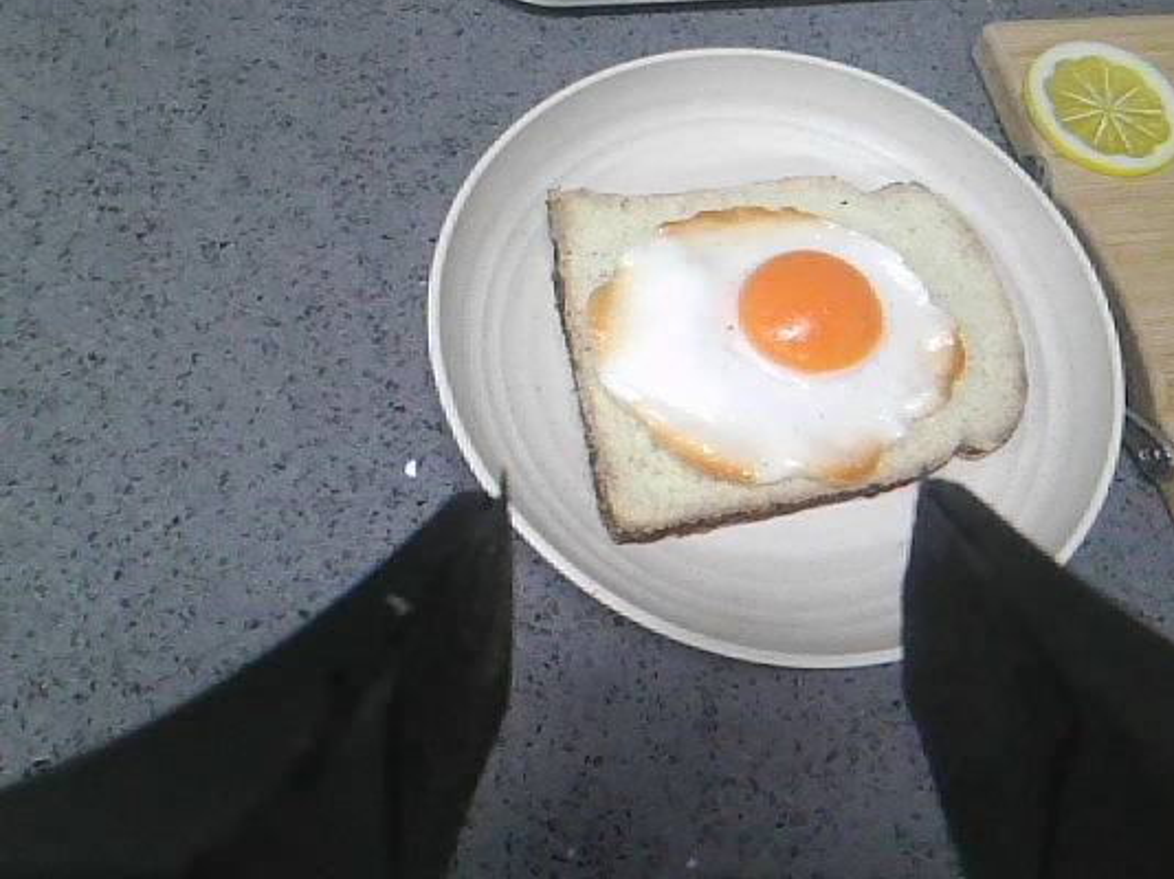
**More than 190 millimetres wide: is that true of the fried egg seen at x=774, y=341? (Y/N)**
N

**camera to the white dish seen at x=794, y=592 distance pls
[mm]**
285

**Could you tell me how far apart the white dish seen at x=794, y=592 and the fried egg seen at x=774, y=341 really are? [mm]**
67

